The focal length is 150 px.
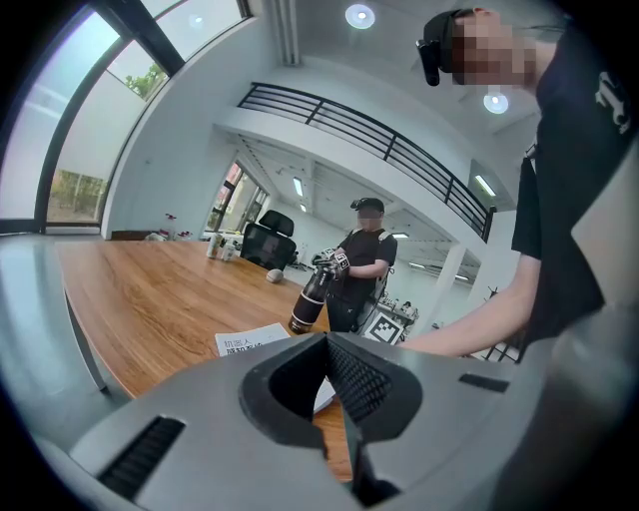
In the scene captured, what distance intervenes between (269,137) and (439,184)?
10.610 feet

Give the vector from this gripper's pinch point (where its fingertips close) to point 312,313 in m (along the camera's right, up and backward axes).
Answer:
(-0.048, -0.138, -0.375)

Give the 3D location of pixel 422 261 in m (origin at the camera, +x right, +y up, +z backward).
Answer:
(3.517, -0.189, -4.808)

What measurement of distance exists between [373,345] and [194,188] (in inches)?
145.16

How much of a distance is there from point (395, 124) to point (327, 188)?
2119 millimetres

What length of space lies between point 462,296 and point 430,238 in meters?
2.199

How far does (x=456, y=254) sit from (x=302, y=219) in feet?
17.082

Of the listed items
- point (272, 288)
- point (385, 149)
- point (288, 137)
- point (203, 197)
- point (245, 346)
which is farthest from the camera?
point (203, 197)

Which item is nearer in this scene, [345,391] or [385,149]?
[345,391]

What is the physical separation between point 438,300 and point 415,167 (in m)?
2.580

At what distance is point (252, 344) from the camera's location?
0.340 meters

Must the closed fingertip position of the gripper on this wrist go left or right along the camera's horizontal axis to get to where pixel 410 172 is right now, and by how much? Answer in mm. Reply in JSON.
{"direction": "right", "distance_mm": 1589}

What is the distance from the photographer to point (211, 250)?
0.740 metres

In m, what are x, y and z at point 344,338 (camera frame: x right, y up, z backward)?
(0.015, -0.058, -0.098)

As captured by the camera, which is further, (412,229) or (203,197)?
(412,229)

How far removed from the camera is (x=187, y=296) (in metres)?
0.373

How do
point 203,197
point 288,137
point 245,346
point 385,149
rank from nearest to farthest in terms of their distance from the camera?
point 245,346 < point 288,137 < point 385,149 < point 203,197

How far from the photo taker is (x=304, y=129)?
198.9cm

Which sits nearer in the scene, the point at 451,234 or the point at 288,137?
the point at 288,137

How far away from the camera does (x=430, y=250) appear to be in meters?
3.962

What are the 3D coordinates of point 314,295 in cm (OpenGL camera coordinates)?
(-3.2, -12.9, -48.5)

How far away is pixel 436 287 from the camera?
2.541m

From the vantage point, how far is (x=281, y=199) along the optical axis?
5803 millimetres

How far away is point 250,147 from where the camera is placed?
3.062m

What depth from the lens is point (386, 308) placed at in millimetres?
2639

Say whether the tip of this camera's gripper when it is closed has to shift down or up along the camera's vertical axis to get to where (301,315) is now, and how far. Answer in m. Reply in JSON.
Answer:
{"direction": "down", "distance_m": 0.146}

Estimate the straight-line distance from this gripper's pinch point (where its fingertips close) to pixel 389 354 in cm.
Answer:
5.1
